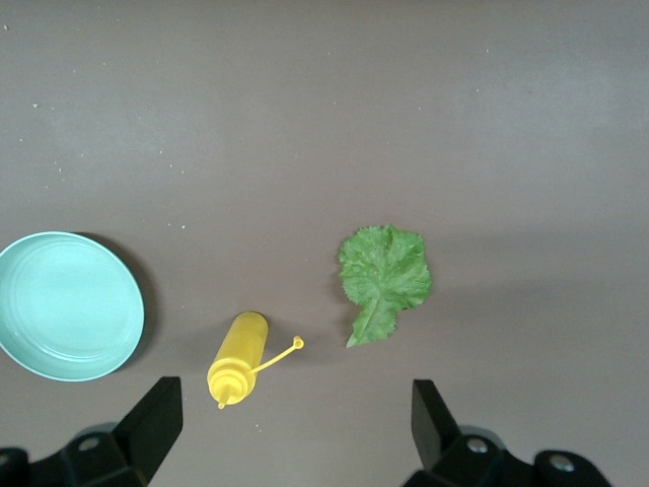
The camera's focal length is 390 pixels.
(1) If I'm looking through this camera, how far away is point (157,254)? Reply in plain English.
Solution: Looks like 504 millimeters.
(2) If I'm looking through this camera, how far away is point (555,379)? Reply in plain English.
Solution: Looks like 542 millimeters.
(3) If I'm looking through this camera, how far away is point (124,134)? Reply in plain English.
Solution: Looks like 476 millimeters.
(4) If I'm looking through this camera, how far away is point (531,146)? Reply in plain English.
Solution: Looks like 483 millimeters.
(5) If I'm looking through this camera, how far away is point (80,258)? Reply in plain English.
Solution: Looks like 497 millimeters.
(6) If I'm looking through this camera, how far away is point (336,189)? Reply in plain English.
Solution: Looks like 491 millimeters.
(7) Can you tell how far point (87,79) is from the camera? Reply in plain English.
Solution: Roughly 464 millimeters from the viewpoint.
